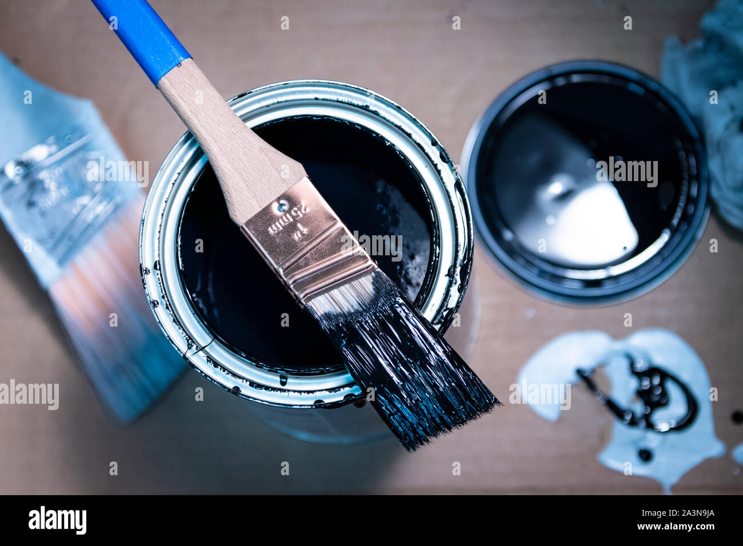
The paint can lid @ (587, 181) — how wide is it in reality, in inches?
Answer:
About 4.0 inches.
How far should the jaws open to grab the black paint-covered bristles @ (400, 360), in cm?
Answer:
About 2.7 centimeters, judging by the image.
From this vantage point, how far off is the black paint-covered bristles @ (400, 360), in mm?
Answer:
205 millimeters, roughly.
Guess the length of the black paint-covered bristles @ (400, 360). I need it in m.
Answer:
About 0.053 meters.
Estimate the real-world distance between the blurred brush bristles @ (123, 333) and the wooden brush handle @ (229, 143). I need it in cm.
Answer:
Straight line: 12.2 centimeters.
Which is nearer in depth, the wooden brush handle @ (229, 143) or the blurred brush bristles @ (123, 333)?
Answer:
The wooden brush handle is nearer the lens.
